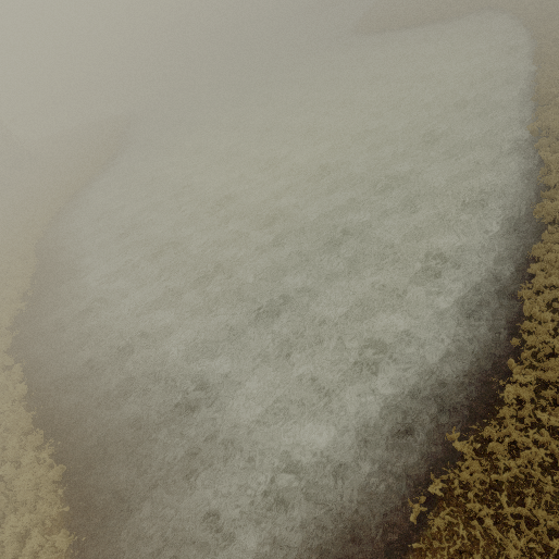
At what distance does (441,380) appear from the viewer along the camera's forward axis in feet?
36.8

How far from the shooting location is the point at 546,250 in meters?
12.8

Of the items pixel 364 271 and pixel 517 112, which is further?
pixel 517 112

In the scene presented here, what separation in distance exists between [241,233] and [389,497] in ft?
51.0

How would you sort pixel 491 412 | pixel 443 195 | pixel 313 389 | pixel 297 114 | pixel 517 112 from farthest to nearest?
pixel 297 114 > pixel 517 112 > pixel 443 195 > pixel 313 389 > pixel 491 412

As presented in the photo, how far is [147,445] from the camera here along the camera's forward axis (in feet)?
43.8

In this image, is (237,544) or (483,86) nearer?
(237,544)

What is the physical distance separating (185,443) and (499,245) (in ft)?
47.9

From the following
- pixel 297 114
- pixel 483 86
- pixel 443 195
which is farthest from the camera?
pixel 297 114

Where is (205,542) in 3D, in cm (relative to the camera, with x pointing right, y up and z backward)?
(-211, -759, -1061)

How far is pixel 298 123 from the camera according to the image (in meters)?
30.9

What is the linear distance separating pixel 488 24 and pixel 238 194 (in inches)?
1250

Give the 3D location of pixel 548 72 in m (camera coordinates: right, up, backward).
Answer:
(17.99, 13.86, -21.41)

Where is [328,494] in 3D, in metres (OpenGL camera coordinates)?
(1.47, -6.19, -10.26)

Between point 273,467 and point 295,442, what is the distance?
0.99m

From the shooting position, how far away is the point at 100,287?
21767 millimetres

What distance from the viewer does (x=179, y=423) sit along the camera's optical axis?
13.6 metres

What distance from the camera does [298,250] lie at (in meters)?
18.4

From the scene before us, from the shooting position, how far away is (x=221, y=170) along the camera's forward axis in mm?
28775

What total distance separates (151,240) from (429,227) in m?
17.5

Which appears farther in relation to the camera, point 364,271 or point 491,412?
point 364,271
